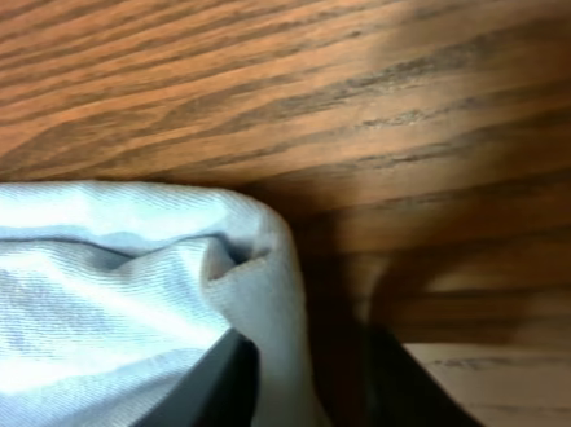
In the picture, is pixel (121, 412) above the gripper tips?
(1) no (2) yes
1
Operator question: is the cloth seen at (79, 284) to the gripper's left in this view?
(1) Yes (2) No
1
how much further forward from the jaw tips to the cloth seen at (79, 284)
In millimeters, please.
17 mm
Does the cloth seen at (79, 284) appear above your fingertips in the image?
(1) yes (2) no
1
